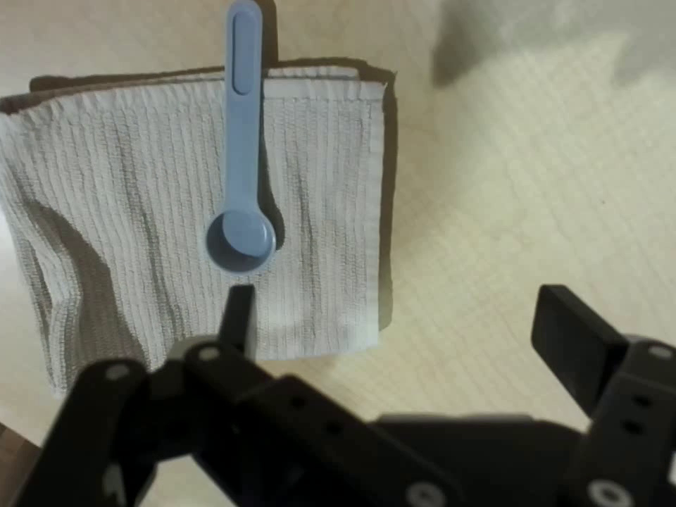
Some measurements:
Could you check which is nearer to the camera, the grey-blue scoop at (243, 155) or the spot at (544, 320)?
a: the grey-blue scoop at (243, 155)
b: the spot at (544, 320)
b

How far is the grey-blue scoop at (243, 155) located from the spot at (391, 60)?
a: 0.186 meters
b: 0.098 meters
b

How far is the spot at (246, 236) from where the picture was taken?
a: 0.182 meters
b: 0.306 meters
c: 0.108 meters
d: 0.064 meters
b

What's the depth to the spot at (313, 260)?
a: 0.322 meters
b: 0.694 meters
a

distance from the spot at (544, 320) to the spot at (41, 195)?
a: 0.181 meters
b: 0.268 meters
b

How far into the scene is the spot at (41, 195), counting from the camera?
a: 0.577 meters
b: 2.366 meters
c: 0.285 meters
d: 1.168 meters
c

How far does the spot at (415, 154) lie from the point of view of this shot?
a: 0.755 meters
b: 0.315 meters
c: 1.169 meters
d: 0.488 meters
b

If you stretched a string from the spot at (204, 274) straight to the spot at (415, 154), how long would it be?
a: 0.070 meters
b: 0.148 meters
b

